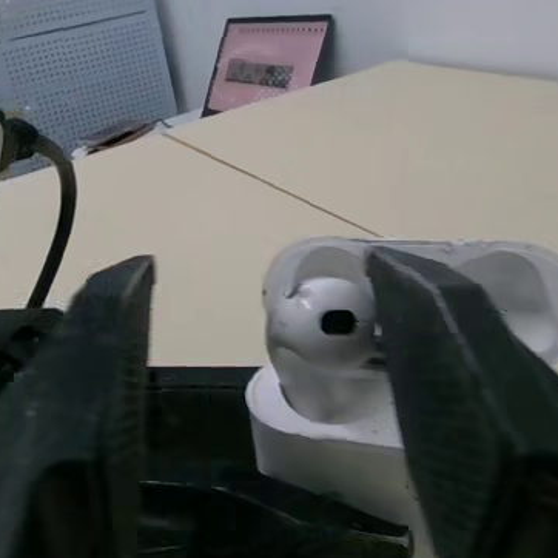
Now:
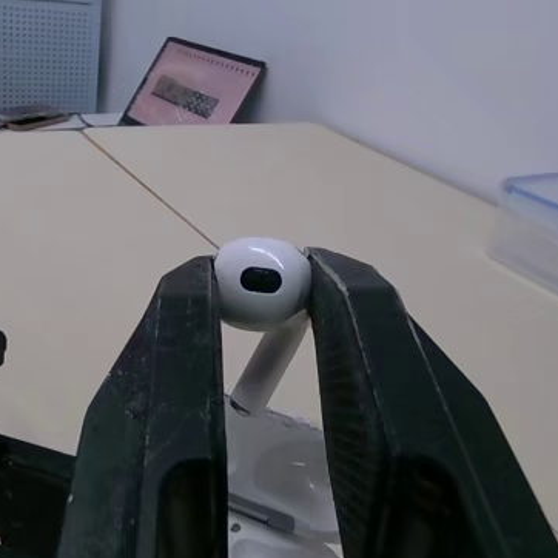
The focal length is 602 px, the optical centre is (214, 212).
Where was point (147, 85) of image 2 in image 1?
[219, 73]
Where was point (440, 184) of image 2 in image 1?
[554, 84]
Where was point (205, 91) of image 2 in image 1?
[277, 62]
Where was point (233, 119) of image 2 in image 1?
[312, 81]
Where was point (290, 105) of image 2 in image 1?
[367, 50]
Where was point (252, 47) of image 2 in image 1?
[313, 3]
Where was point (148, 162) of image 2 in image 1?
[236, 145]
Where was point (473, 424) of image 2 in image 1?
on the gripper
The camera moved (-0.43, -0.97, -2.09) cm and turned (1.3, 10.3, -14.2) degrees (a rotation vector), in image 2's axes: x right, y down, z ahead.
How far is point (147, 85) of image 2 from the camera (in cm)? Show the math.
Match in image 1: (219, 73)
Lens distortion: small
With the camera's turn undone = (219, 73) rotated by (-1.3, -10.3, 14.2) degrees = (144, 78)
Disparity in y = 78 - 85 = -7 px, too small to triangulate
Estimated depth ≈ 124.7 cm
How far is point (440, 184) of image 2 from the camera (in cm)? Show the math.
Match in image 1: (554, 84)
Lens distortion: small
With the camera's turn undone = (554, 84) rotated by (-1.3, -10.3, 14.2) degrees = (440, 175)
Disparity in y = 175 - 184 = -9 px, too small to triangulate
Estimated depth ≈ 75.6 cm
